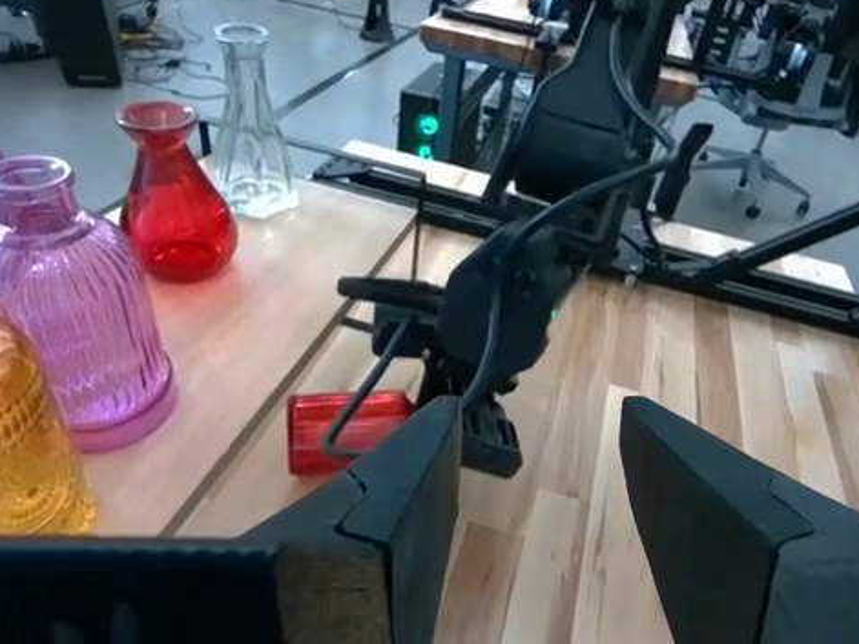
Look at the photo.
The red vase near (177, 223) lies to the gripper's left.
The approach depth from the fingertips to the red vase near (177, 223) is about 27 centimeters.
